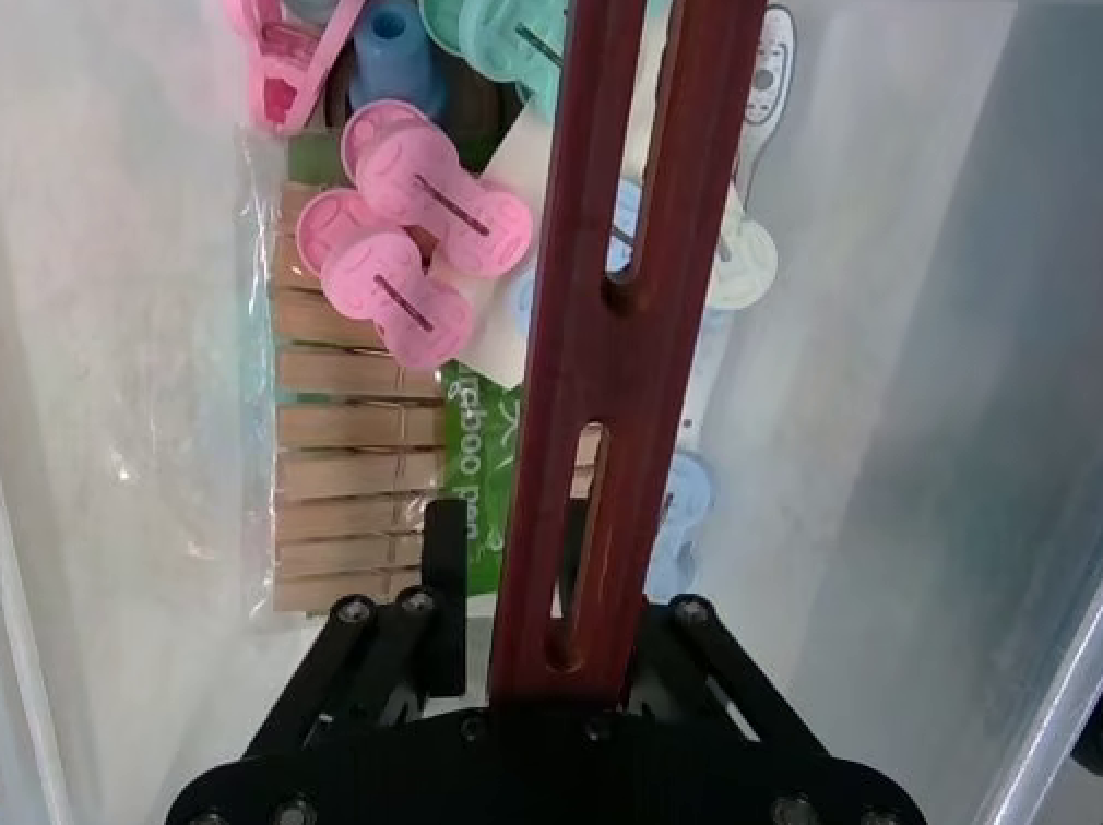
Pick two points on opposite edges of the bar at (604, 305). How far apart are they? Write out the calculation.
Actual size ≈ 2.0 cm
Endpoints: (538, 297), (700, 317)
Size in pixels = √((700 - 538)² + (317 - 297)²) = 163 px
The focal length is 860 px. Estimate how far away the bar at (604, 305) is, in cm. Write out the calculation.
Distance = focal length × actual size / size in pixels = 860 × 2.0 / 163 = 10.6 cm
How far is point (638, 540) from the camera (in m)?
0.121
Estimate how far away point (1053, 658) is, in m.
0.141
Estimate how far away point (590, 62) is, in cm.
9.6
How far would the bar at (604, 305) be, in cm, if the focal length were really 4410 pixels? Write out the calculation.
Distance = focal length × actual size / size in pixels = 4410 × 2.0 / 163 = 54.1 cm
